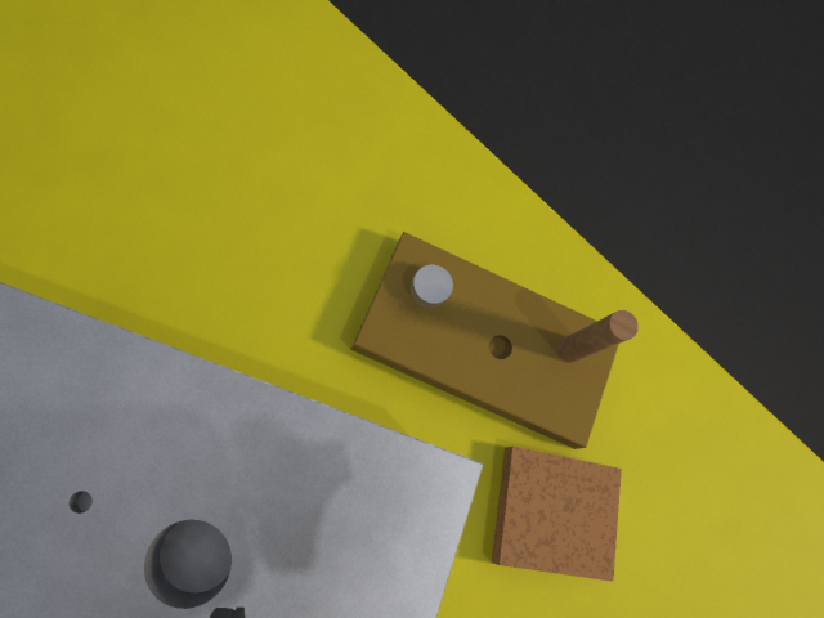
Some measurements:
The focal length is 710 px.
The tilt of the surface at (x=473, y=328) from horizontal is 0°.
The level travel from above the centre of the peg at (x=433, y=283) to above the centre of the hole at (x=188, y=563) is 0.13 meters.
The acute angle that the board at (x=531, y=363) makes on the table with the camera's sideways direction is 22°.
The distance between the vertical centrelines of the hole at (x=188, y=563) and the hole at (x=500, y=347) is 0.13 meters.
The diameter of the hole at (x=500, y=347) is 0.01 meters.
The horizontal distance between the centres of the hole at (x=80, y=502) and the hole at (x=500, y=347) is 0.15 meters.
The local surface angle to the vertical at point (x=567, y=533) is 79°.
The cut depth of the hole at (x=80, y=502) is 0.01 meters.
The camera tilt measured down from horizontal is 72°.
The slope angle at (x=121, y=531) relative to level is 0°.
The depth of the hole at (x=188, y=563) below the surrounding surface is 0.03 meters.
